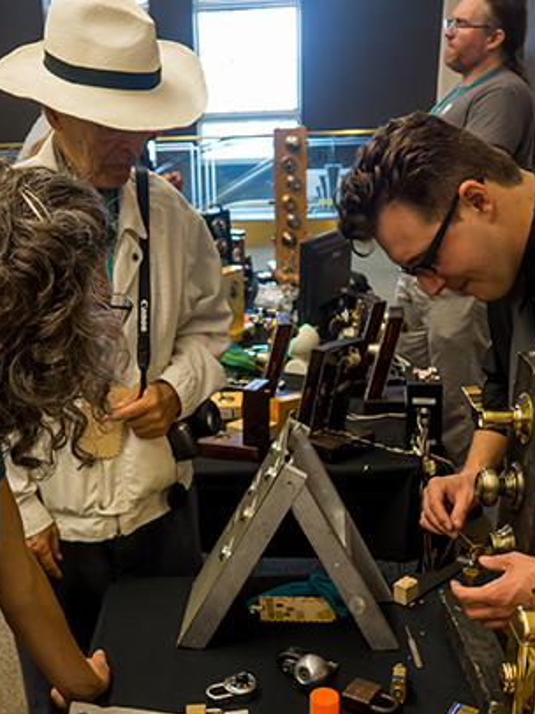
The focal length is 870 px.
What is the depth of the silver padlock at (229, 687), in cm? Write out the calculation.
Endpoints: (207, 698), (256, 677)
Actual size ≈ 8.4 cm
Apparent size = √((256 − 207)² + (698 − 677)²) = 53 px
Depth = focal length × actual size ÷ apparent size = 870 × 8.4 ÷ 53 = 137.9 cm
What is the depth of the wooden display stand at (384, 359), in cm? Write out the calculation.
Endpoints: (392, 306), (392, 412)
Actual size ≈ 34.1 cm
Apparent size = 412 − 306 = 106 px
Depth = focal length × actual size ÷ apparent size = 870 × 34.1 ÷ 106 = 279.9 cm
